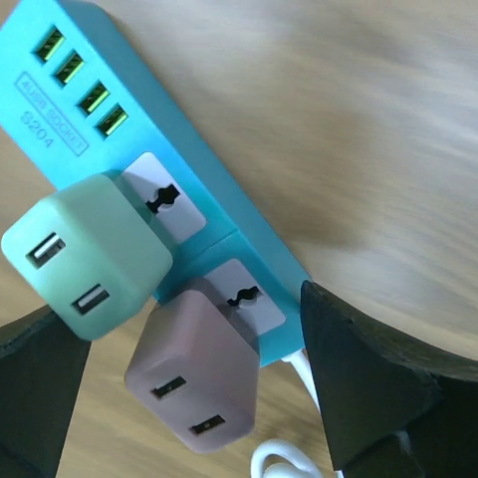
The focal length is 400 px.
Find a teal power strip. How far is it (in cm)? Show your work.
Position in the image: (60, 79)
Edge pixels: (8, 19), (301, 348)
Span in the image = √((301 - 8)² + (348 - 19)²) = 441 px
Physical span ≈ 15.0 cm
Distance = focal length · physical span / span in the image = 400 · 15.0 / 441 = 13.6 cm
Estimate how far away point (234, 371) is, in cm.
12.4
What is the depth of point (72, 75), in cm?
12.6
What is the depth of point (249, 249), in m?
0.136
